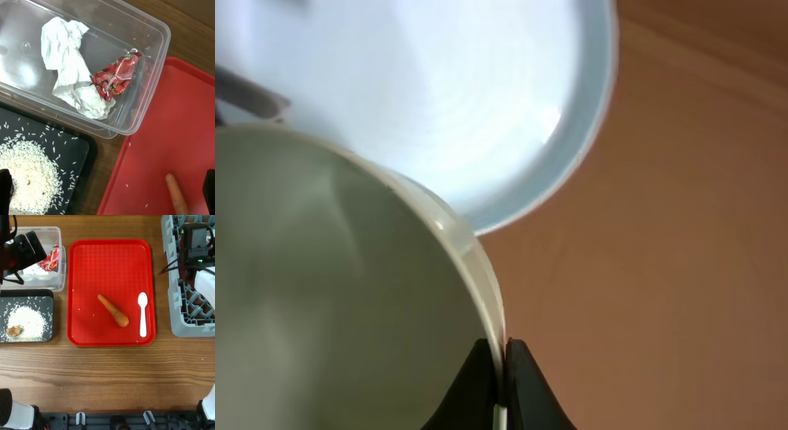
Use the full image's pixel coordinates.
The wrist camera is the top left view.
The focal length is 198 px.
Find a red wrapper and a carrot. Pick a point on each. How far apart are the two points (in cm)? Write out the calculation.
Red wrapper: at (115, 79), depth ≈ 35.7 cm
Carrot: at (177, 197), depth ≈ 36.6 cm
Gap across the image ≈ 24.8 cm
Depth gap = 36.6 - 35.7 = 0.9 cm
Total distance = sqrt(gap across the image^2 + depth gap^2) = sqrt(24.8^2 + 0.9^2) = 24.8 cm
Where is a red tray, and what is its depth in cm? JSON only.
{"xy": [206, 121], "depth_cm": 42.1}
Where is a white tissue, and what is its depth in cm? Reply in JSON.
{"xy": [69, 67], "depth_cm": 32.7}
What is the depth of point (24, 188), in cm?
33.0
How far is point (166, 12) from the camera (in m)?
0.429
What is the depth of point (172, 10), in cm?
43.3
